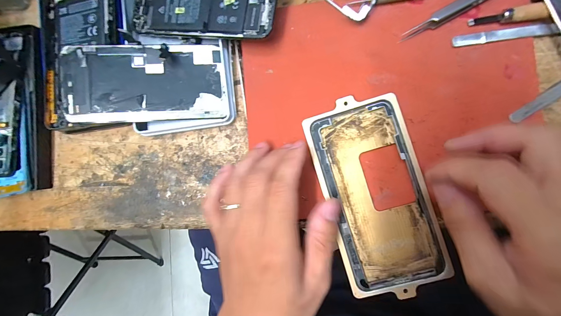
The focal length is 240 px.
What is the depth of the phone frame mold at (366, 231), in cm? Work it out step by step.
Edge pixels: (343, 97), (408, 298)
Physical span ≈ 18.7 cm
Span in pixels = √((408 − 343)² + (298 − 97)²) = 211 px
Distance = focal length × physical span ÷ span in pixels = 240 × 18.7 ÷ 211 = 21.3 cm
